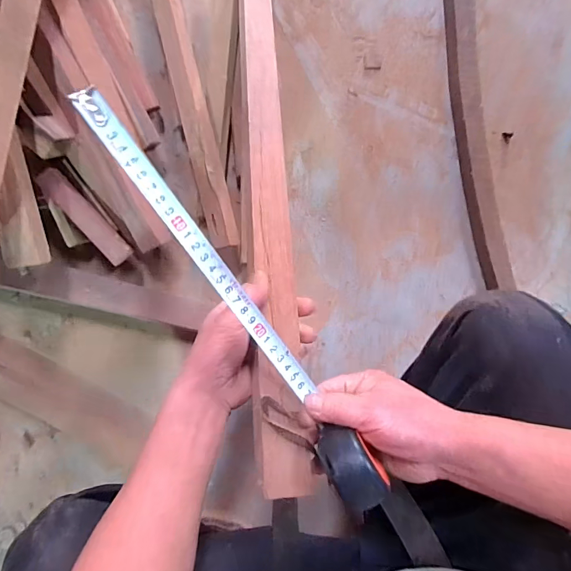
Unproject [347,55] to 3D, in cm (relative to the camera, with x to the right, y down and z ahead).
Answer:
(10.9, -40.2, 68.9)

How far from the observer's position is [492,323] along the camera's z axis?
34.3 cm

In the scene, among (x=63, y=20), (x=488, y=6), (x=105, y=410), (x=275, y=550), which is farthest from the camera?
(x=488, y=6)

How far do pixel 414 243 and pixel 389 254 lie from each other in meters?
0.053

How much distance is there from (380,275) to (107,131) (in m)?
0.528

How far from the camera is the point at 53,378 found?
2.047 ft

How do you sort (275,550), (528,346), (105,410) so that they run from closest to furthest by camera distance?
1. (528,346)
2. (275,550)
3. (105,410)

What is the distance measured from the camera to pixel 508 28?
2.403 ft

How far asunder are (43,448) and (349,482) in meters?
0.550

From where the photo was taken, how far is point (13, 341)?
24.03 inches

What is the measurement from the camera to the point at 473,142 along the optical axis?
2.234 ft

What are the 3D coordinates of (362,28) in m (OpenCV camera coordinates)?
(0.135, -0.451, 0.693)

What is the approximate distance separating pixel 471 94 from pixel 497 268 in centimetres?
30.6

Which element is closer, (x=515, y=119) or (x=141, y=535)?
(x=141, y=535)

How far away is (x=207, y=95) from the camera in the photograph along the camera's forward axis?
613 mm

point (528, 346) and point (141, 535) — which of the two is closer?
point (141, 535)

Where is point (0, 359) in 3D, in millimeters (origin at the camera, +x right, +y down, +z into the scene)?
(-435, 114, 603)

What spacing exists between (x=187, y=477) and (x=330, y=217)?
1.574 feet

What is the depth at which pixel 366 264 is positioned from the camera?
69.2cm

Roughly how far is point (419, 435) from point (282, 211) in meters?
0.249

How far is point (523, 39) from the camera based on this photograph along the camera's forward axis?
28.99 inches

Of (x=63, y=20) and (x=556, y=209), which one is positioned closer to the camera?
(x=63, y=20)

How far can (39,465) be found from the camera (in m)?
0.618
